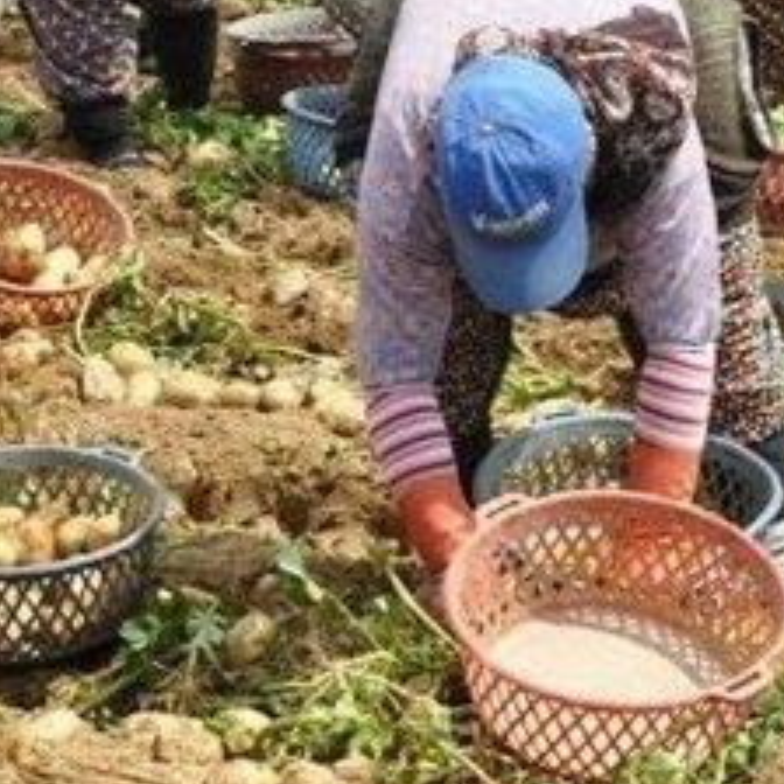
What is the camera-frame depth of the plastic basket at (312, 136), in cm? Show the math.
Edges: (313, 85), (319, 200)
Real span across the view ≈ 23.7 cm
Apparent span = √((319 − 313)² + (200 − 85)²) = 115 px
Focal length ≈ 2660 px
Distance from the camera = focal length × real span / apparent span = 2660 × 23.7 / 115 = 548.2 cm
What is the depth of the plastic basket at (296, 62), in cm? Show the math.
Edges: (226, 55), (353, 55)
Real span across the view ≈ 28.7 cm
Apparent span = 353 − 226 = 127 px
Distance from the camera = focal length × real span / apparent span = 2660 × 28.7 / 127 = 601.1 cm
